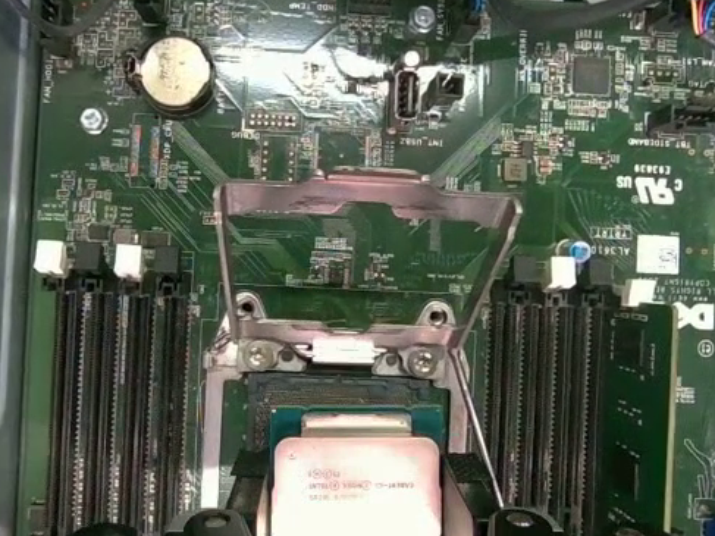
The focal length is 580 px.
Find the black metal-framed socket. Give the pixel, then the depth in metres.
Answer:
(354, 400), 0.157 metres

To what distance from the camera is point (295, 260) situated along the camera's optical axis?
169 mm

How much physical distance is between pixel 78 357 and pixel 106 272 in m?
0.027

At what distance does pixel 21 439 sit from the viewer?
0.161 m

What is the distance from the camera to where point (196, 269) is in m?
0.166

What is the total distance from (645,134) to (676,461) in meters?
0.099

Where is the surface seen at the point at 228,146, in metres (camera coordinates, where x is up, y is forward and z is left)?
(0.036, 0.167, 0.038)

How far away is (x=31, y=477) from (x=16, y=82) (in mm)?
112

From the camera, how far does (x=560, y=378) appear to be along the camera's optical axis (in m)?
0.173

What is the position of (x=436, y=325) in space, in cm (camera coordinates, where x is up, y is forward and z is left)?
(-1.7, 17.2, -2.3)

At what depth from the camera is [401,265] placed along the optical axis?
0.564 ft

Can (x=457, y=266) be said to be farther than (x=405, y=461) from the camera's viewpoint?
Yes

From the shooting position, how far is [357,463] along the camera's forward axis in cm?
14.6

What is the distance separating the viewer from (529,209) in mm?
176

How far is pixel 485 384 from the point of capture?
17.3 cm

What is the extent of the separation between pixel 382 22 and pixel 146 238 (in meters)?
0.094
